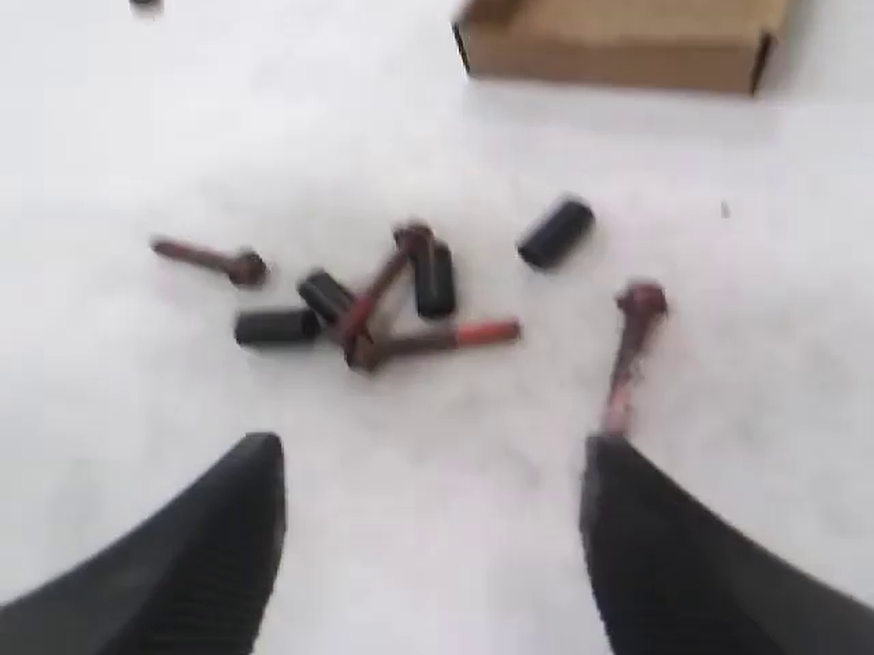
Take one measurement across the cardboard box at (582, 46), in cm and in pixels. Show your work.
Physical size ≈ 15.2 cm
Opposite edges: (459, 46), (772, 46)
Size in pixels = 772 − 459 = 313 px
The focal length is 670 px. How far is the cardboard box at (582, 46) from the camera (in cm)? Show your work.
Depth = focal length × physical size / size in pixels = 670 × 15.2 / 313 = 32.5 cm
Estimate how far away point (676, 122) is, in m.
0.322
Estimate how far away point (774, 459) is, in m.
0.231
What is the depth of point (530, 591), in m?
0.228
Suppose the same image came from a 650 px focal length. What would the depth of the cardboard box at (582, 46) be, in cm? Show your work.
Depth = focal length × physical size / size in pixels = 650 × 15.2 / 313 = 31.6 cm
